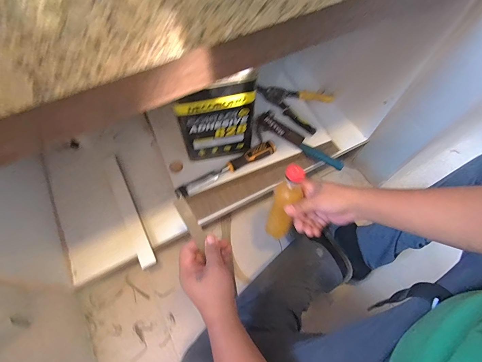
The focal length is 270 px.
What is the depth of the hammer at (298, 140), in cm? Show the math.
Opposite edges: (261, 113), (340, 170)
Physical span across the line of sight ≈ 25.8 cm
Span in pixels = √((340 - 261)² + (170 - 113)²) = 97 px
Distance from the camera = focal length × physical span / span in pixels = 270 × 25.8 / 97 = 71.8 cm
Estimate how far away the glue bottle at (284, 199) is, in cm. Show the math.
Opposite edges: (300, 167), (270, 235)
Physical span across the line of sight ≈ 14.3 cm
Span in pixels = √((300 - 270)² + (235 - 167)²) = 74 px
Distance from the camera = focal length × physical span / span in pixels = 270 × 14.3 / 74 = 52.2 cm
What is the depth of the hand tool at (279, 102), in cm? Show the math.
Opposite edges: (256, 87), (334, 99)
Physical span across the line of sight ≈ 22.6 cm
Span in pixels = √((334 - 256)² + (99 - 87)²) = 79 px
Distance from the camera = focal length × physical span / span in pixels = 270 × 22.6 / 79 = 77.2 cm
